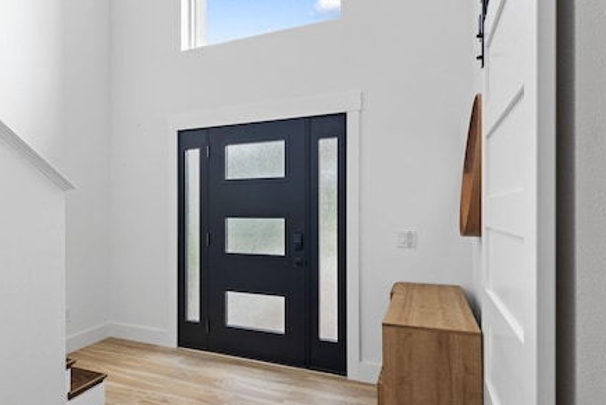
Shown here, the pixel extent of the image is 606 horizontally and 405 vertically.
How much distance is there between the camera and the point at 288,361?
3.13m

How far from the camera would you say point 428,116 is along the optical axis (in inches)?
114

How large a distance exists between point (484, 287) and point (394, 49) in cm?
200

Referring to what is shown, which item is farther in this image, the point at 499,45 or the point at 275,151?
the point at 275,151

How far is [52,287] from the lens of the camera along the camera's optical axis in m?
1.92

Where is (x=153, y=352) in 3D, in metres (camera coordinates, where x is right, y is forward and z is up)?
(-1.32, 3.34, -1.32)

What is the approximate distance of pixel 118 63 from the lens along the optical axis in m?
3.85

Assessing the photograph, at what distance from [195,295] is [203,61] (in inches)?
81.4

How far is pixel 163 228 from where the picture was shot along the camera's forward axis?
3.58 m

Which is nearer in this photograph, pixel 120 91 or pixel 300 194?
pixel 300 194

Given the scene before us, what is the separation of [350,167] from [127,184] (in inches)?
86.1

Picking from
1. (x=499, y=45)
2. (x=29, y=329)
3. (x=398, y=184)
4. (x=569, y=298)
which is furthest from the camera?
(x=398, y=184)

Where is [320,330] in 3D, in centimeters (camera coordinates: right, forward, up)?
(12, 307, -99)

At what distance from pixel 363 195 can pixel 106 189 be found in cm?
249

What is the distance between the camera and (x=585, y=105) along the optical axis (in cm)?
73

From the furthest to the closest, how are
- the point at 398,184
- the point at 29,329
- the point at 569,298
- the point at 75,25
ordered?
the point at 75,25 → the point at 398,184 → the point at 29,329 → the point at 569,298

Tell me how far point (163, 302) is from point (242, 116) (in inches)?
71.9

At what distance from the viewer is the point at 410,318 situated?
189cm

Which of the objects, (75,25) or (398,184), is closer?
(398,184)

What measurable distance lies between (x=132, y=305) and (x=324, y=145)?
2.36m

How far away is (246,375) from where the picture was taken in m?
2.94

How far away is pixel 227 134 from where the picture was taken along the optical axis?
3.40 meters

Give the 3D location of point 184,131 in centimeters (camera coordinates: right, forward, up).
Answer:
(-109, 355, 64)
